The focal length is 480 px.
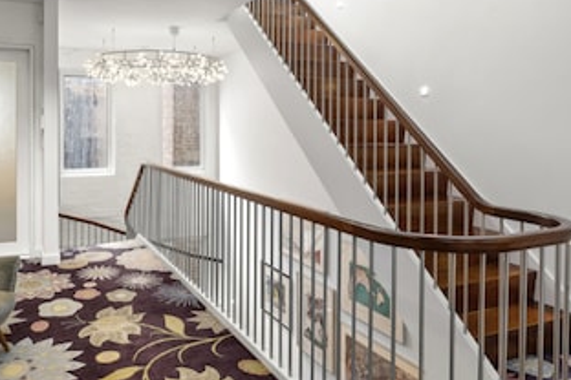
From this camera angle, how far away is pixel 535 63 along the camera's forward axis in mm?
3434

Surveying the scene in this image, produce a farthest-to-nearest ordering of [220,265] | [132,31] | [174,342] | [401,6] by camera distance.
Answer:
[132,31]
[401,6]
[220,265]
[174,342]

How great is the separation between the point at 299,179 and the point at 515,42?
323 centimetres

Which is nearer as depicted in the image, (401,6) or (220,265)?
(220,265)

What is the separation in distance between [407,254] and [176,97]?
225 inches

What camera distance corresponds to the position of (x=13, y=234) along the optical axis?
4462mm

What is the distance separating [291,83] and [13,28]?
8.92ft

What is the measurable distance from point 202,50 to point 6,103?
3700 millimetres

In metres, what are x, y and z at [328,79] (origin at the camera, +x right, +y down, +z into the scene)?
(0.37, -1.04, 4.42)

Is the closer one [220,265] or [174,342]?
[174,342]

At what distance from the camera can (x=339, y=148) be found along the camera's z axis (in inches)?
154

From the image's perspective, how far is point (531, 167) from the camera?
354cm

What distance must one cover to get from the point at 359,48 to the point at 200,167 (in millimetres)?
4255

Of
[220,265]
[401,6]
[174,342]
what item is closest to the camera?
[174,342]

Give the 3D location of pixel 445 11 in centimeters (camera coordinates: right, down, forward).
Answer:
(128, -148, 398)

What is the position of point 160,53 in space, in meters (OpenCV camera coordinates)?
(-1.30, -1.41, 4.67)

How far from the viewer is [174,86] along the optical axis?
7.96m

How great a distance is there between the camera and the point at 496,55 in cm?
365

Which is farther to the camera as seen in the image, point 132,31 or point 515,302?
point 132,31

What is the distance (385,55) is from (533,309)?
2.39 meters

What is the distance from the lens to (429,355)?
11.3 ft

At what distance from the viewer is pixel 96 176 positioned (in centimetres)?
764

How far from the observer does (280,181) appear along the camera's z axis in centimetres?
662
